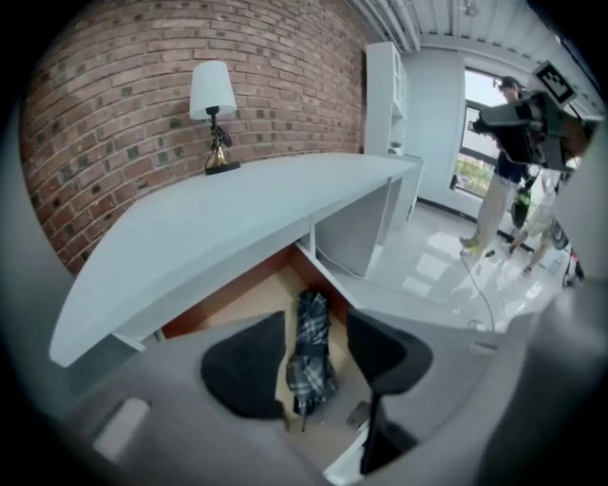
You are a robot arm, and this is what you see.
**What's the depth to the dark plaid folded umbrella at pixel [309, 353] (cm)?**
Around 21.4 centimeters.

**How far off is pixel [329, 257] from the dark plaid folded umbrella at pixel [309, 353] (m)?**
Around 0.884 meters.

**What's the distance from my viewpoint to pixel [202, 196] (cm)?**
Around 20.4 centimeters.

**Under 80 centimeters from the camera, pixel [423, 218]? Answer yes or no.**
No.

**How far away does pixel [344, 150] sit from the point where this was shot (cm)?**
Around 113.8 centimeters.

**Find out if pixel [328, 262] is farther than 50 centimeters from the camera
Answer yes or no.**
Yes.

